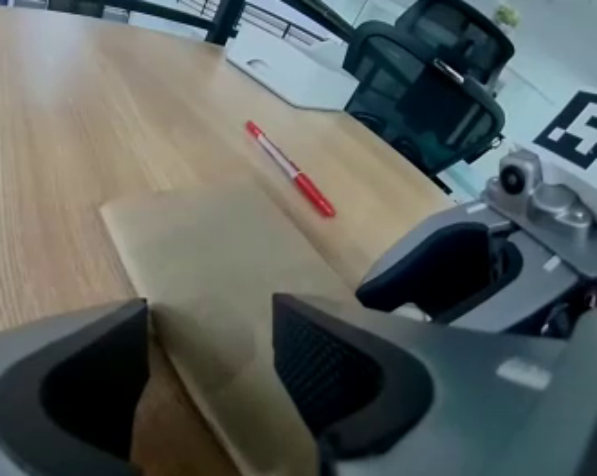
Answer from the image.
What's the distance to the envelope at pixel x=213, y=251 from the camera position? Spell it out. One hundred twenty-nine millimetres
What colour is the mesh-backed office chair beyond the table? The office chair is black.
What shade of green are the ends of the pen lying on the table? The pen's ends are not green; they are red.
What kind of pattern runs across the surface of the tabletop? The tabletop has a wood-grain pattern.
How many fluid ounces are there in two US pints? 32 fluid ounces
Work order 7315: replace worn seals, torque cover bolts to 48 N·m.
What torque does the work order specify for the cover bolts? 48 N·m
